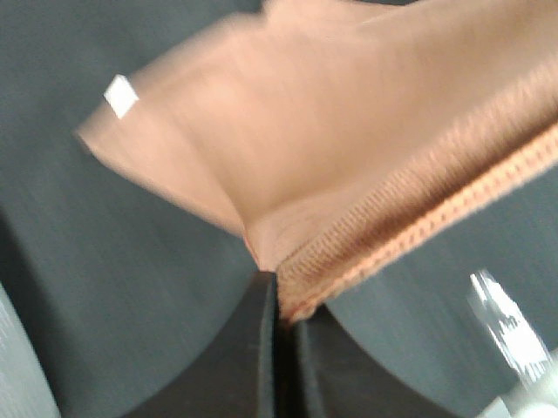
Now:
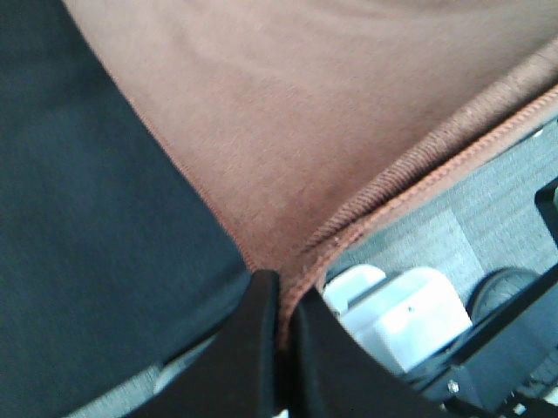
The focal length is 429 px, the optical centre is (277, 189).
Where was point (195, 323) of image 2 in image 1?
out of view
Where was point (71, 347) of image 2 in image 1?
out of view
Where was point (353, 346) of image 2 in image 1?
on the gripper
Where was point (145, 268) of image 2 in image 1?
out of view
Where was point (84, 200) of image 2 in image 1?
out of view
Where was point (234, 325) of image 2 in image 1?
on the gripper
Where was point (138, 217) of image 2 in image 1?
out of view
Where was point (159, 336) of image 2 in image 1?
out of view
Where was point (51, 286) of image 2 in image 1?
out of view
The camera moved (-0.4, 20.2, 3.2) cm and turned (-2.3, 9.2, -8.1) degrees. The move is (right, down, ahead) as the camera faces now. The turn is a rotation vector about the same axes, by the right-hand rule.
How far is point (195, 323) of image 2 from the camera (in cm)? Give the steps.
Same point in image 1: out of view, so can't triangulate
Depth ~ 35.6 cm
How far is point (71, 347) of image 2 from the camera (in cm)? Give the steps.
Same point in image 1: out of view, so can't triangulate
Depth ~ 32.3 cm
